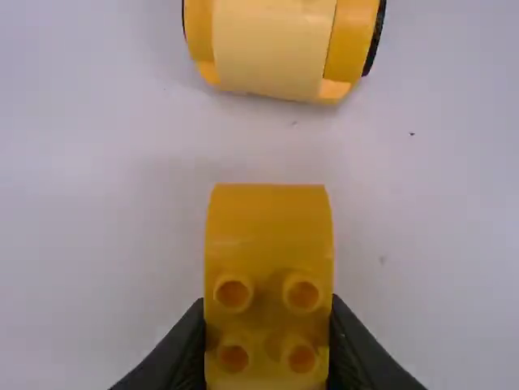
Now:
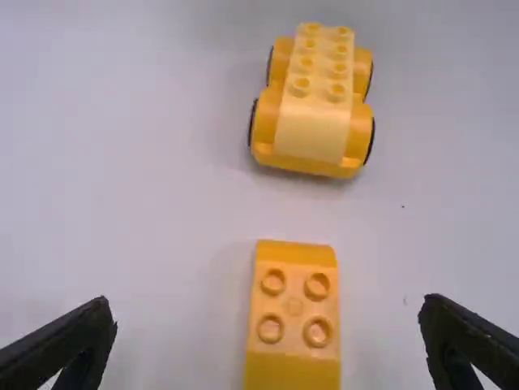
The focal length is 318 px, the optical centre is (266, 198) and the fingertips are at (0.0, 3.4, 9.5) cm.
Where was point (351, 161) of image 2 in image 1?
[337, 86]
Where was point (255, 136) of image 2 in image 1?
[190, 49]
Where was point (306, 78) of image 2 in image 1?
out of view
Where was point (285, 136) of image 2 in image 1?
[228, 54]
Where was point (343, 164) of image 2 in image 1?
[325, 93]
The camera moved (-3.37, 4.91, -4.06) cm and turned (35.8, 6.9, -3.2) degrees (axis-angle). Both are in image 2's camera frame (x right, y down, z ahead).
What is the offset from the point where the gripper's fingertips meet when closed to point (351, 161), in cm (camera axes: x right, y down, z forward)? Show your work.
In image 1: (337, 86)
Lens distortion: small
With the camera's turn undone = (337, 86) rotated by (-35.8, -6.9, 3.2) degrees = (296, 295)
Shift in y = 295 - 161 = 134 px
Pixels from centre = 295 - 198 = 97 px
Depth = (focal length * move down - pixels from centre * move ahead) / shift = (318 * 4.91 - 97 * (-4.06)) / 134 = (1561.38 - (-393.82)) / 134 = 1955.2 / 134 = 14.6 cm
Right of the camera = (x - centre x) * depth / focal length = (351 - 266) * 14.6 / 318 = 3.9 cm
Down from the camera = (y - centre y) * depth / focal length = (161 - 198) * 14.6 / 318 = -1.7 cm
From the fingertips = (right, down, depth) - fingertips = (3.9, -1.7, 14.6) - (0.0, 3.4, 9.5) = (3.9, -5.1, 5.1) cm
Would the fingertips close on that exact spot? no
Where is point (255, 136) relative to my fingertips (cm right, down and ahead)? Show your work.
In image 1: (190, 49)
Lens distortion: small
With the camera's turn undone = (190, 49) rotated by (-35.8, -6.9, 3.2) degrees = (158, 252)
Shift in y = 252 - 136 = 116 px
Pixels from centre = 252 - 198 = 54 px
Depth = (focal length * move down - pixels from centre * move ahead) / shift = (318 * 4.91 - 54 * (-4.06)) / 116 = (1561.38 - (-219.24)) / 116 = 1780.62 / 116 = 15.4 cm
Right of the camera = (x - centre x) * depth / focal length = (255 - 266) * 15.4 / 318 = -0.5 cm
Down from the camera = (y - centre y) * depth / focal length = (136 - 198) * 15.4 / 318 = -3.0 cm
From the fingertips = (right, down, depth) - fingertips = (-0.5, -3.0, 15.4) - (0.0, 3.4, 9.5) = (-0.5, -6.4, 5.9) cm
Would the fingertips close on that exact spot? no
